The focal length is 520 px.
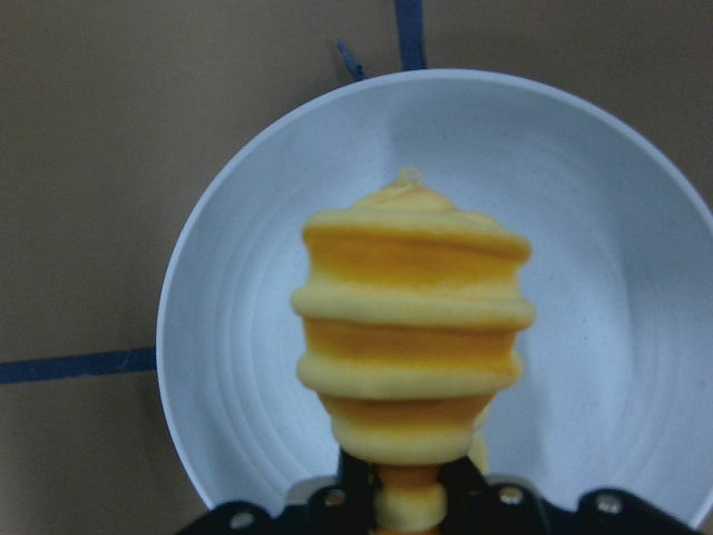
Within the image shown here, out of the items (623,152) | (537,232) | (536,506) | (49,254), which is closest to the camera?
(536,506)

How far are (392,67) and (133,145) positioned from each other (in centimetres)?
10.9

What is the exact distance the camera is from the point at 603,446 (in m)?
0.193

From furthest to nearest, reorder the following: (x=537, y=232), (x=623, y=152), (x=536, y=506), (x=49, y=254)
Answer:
(x=49, y=254) > (x=537, y=232) > (x=623, y=152) > (x=536, y=506)

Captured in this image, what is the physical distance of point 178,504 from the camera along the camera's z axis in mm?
231

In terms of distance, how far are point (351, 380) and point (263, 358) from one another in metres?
0.104

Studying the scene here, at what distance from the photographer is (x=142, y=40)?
0.205m

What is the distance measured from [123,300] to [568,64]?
19.8 cm

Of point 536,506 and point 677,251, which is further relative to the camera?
point 677,251

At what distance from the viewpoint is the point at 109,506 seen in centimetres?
23.7

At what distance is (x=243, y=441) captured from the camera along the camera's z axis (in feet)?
0.682

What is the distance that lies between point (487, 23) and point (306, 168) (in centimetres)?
8.2

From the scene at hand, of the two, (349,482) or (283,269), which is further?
(283,269)

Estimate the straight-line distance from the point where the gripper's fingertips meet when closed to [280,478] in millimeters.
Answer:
73

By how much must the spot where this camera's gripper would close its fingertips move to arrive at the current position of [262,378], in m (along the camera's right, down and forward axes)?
(-0.051, -0.013, 0.051)

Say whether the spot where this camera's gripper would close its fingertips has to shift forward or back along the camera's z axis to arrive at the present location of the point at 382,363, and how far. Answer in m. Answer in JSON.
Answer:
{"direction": "back", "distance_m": 0.046}

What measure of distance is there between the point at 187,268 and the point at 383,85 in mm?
94

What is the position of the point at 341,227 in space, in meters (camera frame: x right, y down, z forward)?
(-0.004, -0.009, 0.117)

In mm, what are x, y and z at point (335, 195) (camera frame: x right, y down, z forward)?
(-9, -27, 198)

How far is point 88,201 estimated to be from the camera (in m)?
0.218

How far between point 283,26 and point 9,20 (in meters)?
0.118

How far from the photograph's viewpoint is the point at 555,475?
0.199 metres

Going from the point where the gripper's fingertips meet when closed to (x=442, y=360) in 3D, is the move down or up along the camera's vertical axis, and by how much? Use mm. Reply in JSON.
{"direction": "up", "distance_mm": 37}

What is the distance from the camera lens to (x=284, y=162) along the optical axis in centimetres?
18.3

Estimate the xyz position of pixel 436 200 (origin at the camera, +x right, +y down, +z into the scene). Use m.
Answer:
(0.020, -0.017, 0.132)

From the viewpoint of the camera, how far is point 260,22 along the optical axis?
19.6 cm

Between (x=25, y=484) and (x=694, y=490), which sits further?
(x=25, y=484)
